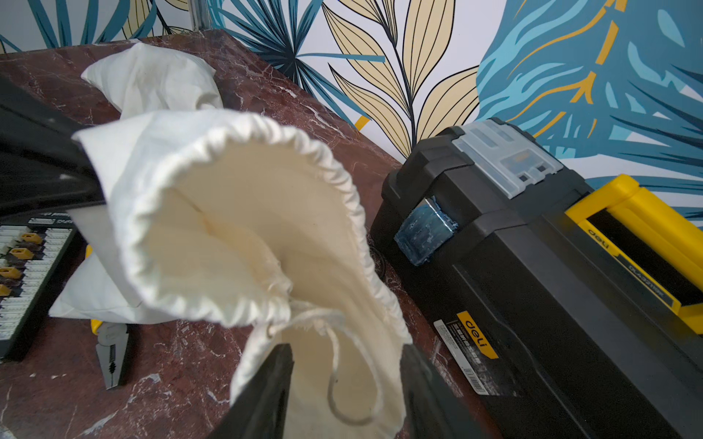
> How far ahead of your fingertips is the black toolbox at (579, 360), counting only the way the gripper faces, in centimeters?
6.6
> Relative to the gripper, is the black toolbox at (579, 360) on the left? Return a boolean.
False
